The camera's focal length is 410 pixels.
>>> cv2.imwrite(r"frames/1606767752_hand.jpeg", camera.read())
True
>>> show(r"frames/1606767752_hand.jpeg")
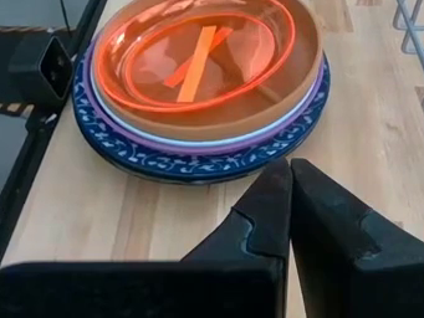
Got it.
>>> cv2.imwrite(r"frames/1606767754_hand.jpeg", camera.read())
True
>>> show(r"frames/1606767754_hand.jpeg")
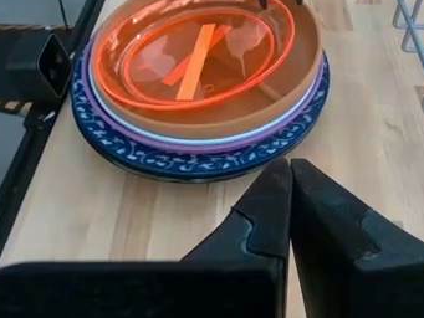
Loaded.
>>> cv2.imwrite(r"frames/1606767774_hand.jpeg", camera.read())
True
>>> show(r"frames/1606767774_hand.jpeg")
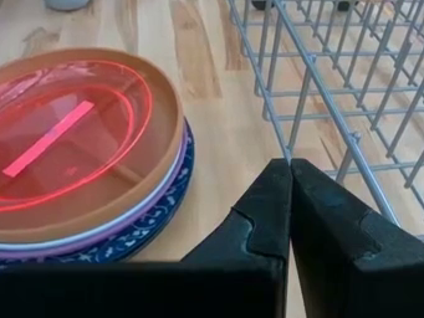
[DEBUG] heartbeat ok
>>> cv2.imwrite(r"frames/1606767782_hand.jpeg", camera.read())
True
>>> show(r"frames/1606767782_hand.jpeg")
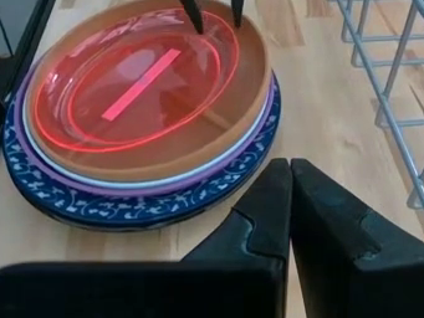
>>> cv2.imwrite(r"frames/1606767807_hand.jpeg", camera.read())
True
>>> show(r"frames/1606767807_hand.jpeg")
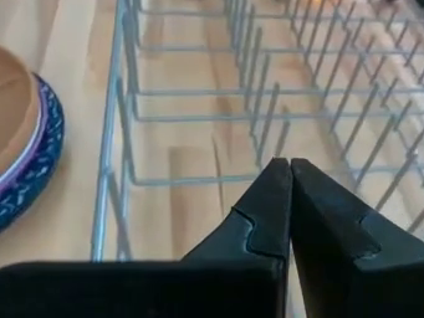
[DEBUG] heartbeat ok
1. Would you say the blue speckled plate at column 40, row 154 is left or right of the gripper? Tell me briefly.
Left, judging by the image.
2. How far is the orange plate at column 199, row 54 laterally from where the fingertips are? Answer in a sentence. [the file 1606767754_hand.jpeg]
It comes to 2.4 in left.
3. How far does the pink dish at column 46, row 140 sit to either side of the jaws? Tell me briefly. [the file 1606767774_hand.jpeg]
Approximately 6.8 in left.
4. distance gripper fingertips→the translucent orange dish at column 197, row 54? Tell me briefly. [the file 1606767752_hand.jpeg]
Approximately 9.6 in.
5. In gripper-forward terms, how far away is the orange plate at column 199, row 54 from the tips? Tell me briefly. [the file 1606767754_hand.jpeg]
9.0 in ahead.
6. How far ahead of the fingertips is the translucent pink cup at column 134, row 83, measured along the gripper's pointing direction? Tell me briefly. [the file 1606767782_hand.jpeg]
Approx. 8.1 in.
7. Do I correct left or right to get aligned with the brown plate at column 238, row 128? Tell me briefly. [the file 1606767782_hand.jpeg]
Left, judging by the image.
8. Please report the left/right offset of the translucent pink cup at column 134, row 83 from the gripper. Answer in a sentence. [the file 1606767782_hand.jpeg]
That's 4.3 in left.
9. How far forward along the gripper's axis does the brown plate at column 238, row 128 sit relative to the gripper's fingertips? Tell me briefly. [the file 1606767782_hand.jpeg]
Something like 6.0 in.
